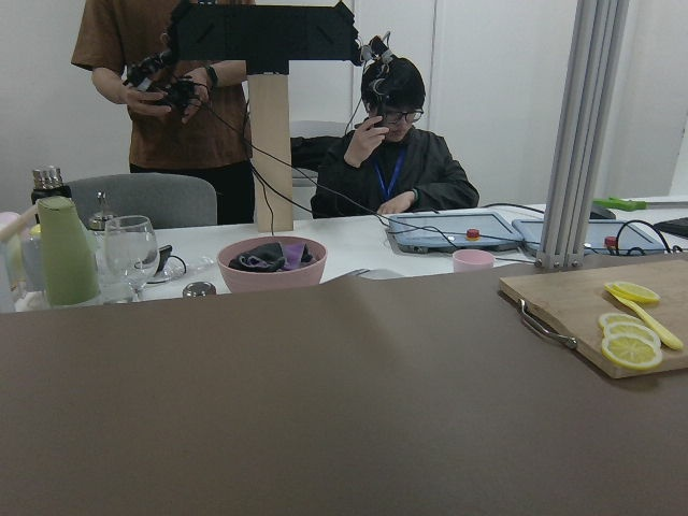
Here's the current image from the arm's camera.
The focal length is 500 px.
If you measured from the camera, would point (57, 97) or the pink bowl near (271, 264) be closer?
Answer:
pink bowl near (271, 264)
Point (574, 355) — depth in cm?
Answer:
56.8
Estimate the camera's range to point (327, 242). I need it in cm.
Answer:
126.0
I'd like to know the distance between point (327, 242) and the pink bowl near (271, 264). I need it in cm.
Answer:
41.4
Tell me the distance between point (574, 355) and point (620, 370). I need it in cm.
Answer:
5.7
What's the depth to point (620, 370) in cm?
Answer:
51.6
Tell me the distance from the viewpoint to point (119, 366). I need it in cm.
Answer:
55.0
Report the depth value at point (438, 478). I need it in cm.
Answer:
40.1
